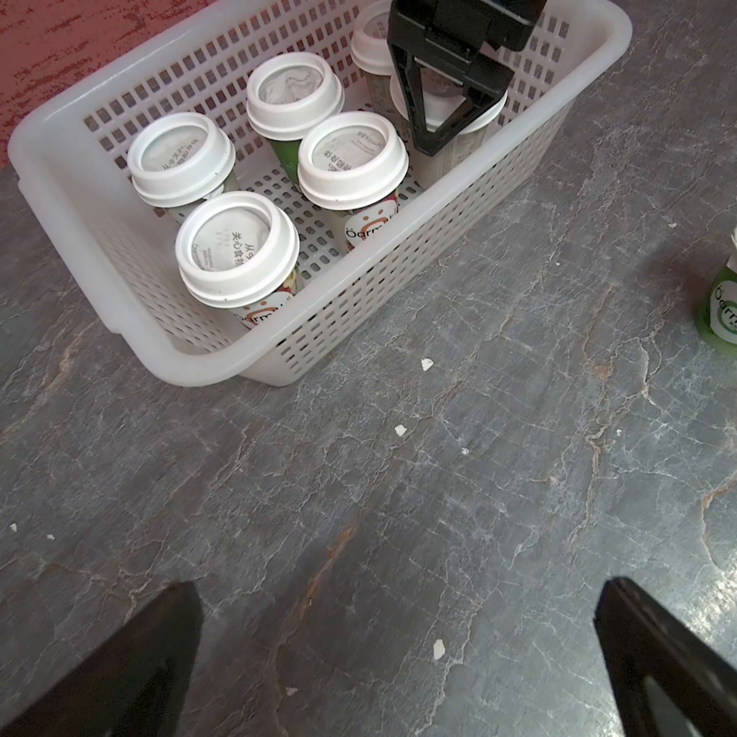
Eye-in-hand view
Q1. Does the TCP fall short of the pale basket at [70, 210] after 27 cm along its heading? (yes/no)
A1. no

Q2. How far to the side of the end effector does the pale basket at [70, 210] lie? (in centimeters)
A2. left 19.2 cm

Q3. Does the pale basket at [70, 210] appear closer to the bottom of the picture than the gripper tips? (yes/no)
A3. no

